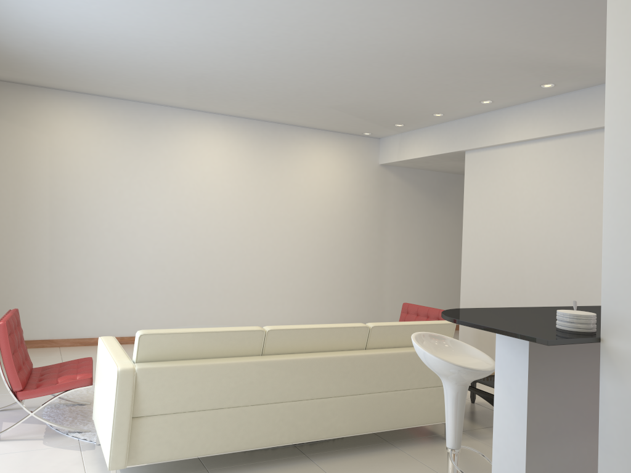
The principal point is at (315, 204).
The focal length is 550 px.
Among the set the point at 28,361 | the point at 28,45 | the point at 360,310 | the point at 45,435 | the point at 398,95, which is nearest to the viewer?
the point at 45,435

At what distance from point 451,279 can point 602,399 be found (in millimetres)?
7871

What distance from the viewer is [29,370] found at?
419 centimetres

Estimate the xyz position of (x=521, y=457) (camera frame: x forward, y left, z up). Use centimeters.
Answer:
(237, -89, -110)

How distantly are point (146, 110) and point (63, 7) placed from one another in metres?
3.09

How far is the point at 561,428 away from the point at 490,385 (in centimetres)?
191

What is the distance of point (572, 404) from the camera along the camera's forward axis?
249cm

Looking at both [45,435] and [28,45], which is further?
[28,45]

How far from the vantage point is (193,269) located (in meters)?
7.52

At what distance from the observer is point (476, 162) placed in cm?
711

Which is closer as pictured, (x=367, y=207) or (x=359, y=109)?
(x=359, y=109)

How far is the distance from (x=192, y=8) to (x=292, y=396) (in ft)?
9.52

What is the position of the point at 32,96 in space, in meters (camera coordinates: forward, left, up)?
(6.67, 3.46, 1.32)

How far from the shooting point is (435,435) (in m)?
4.31

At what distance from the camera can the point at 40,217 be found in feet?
21.9

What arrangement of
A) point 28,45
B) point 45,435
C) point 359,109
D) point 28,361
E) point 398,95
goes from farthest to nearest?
point 359,109 → point 398,95 → point 28,45 → point 28,361 → point 45,435

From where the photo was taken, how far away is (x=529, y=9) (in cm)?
385

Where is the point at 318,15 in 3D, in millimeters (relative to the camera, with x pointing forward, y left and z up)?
(4137, -26, 1436)

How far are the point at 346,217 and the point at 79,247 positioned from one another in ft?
12.9

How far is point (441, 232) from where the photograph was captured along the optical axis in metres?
9.54

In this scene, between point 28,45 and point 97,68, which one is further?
point 97,68

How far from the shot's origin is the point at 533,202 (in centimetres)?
625

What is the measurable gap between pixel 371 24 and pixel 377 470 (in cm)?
323
